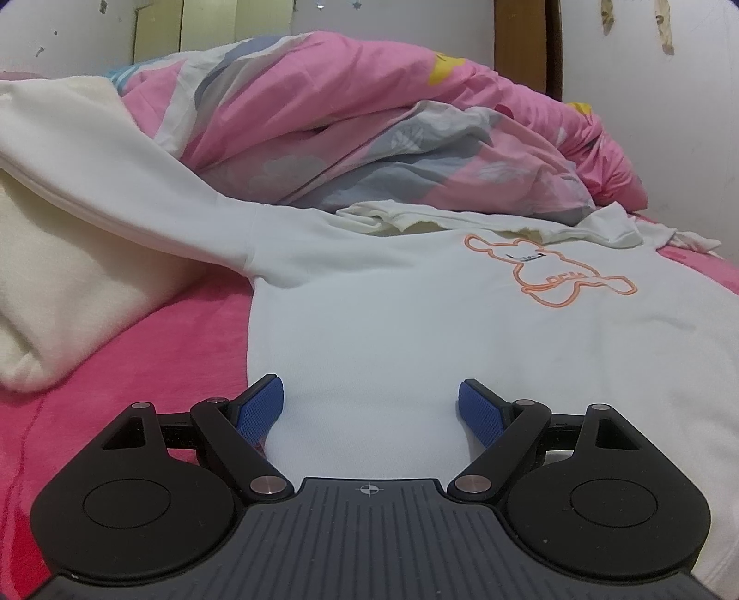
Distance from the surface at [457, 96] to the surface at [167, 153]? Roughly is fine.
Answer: ~41 centimeters
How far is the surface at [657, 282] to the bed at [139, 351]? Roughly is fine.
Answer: Close to 45 centimeters.
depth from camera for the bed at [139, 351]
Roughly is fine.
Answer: The bed at [139, 351] sits about 17 centimeters away.
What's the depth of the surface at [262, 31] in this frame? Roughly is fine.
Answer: 158 centimeters.
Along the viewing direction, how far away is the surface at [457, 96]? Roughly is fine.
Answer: I'd estimate 44 centimeters.
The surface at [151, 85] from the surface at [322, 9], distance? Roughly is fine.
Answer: They're about 253 centimeters apart.
